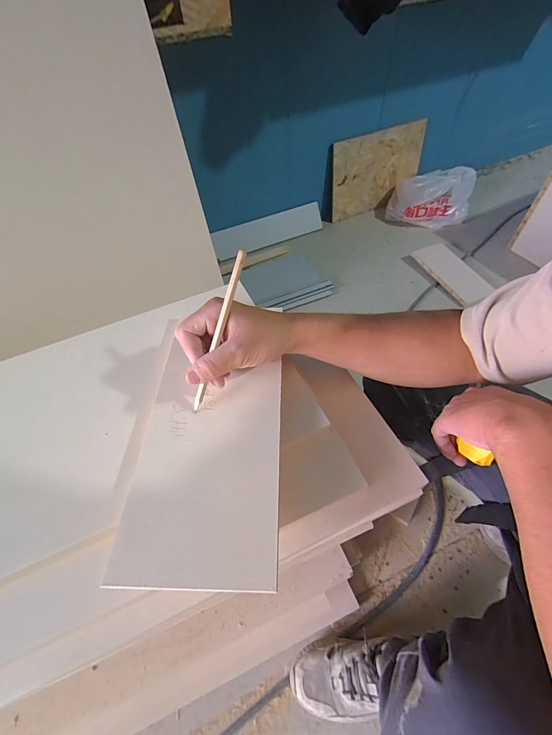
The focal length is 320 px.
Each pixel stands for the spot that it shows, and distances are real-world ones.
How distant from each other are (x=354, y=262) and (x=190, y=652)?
1230mm

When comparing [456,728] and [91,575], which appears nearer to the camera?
[456,728]

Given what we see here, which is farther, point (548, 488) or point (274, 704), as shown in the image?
point (274, 704)

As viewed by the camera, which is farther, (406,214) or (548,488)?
(406,214)

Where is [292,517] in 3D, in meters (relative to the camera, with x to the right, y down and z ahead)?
(0.015, 0.139, 0.295)

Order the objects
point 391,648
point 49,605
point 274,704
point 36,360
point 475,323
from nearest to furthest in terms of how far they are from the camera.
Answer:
1. point 49,605
2. point 475,323
3. point 36,360
4. point 391,648
5. point 274,704

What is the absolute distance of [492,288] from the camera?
1.103m

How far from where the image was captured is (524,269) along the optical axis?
117.5 cm

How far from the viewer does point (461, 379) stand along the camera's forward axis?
0.370 m

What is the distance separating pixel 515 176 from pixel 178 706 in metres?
2.288

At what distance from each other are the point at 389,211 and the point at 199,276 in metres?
0.920

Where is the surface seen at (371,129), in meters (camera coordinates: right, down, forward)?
(0.381, -0.952, 1.266)

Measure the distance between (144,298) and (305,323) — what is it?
921 millimetres

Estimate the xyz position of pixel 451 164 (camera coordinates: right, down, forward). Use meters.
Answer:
(0.879, -1.016, 1.589)

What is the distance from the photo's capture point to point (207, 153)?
1108mm

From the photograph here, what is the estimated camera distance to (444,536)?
2.262 feet

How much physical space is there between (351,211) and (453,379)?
4.337ft

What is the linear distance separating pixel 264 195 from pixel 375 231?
0.505 m

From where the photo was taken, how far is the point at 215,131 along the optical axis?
103.0 cm

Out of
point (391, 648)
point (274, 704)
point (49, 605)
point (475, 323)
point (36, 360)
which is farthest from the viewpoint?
point (274, 704)

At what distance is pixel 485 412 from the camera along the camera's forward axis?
11.10 inches

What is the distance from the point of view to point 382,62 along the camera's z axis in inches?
40.02

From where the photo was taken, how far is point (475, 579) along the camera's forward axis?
644 millimetres
